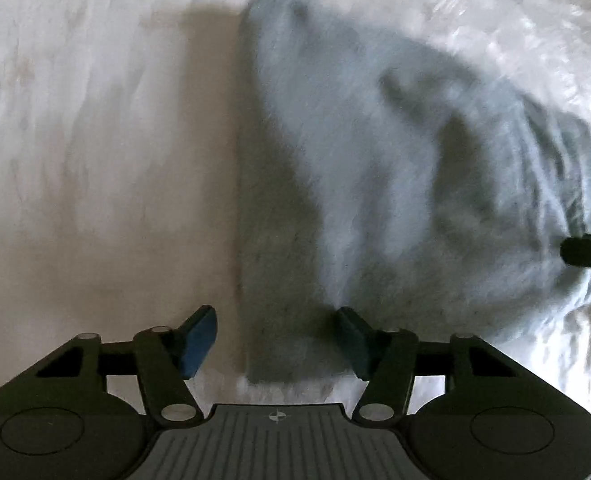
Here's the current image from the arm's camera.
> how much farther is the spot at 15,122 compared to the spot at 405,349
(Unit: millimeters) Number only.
86
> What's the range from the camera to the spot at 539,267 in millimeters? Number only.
204
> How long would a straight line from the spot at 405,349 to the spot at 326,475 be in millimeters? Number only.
50
